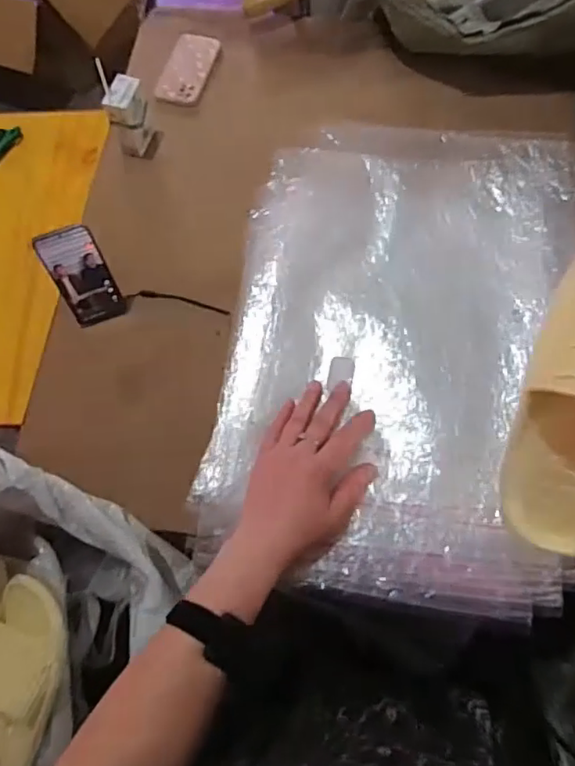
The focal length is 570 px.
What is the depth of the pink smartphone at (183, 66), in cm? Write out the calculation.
Edges: (203, 35), (172, 105)
Physical size across the view ≈ 13.7 cm
Size in the image = √((203 − 172)² + (105 − 35)²) = 77 px
Depth = focal length × physical size / size in the image = 570 × 13.7 / 77 = 101.4 cm
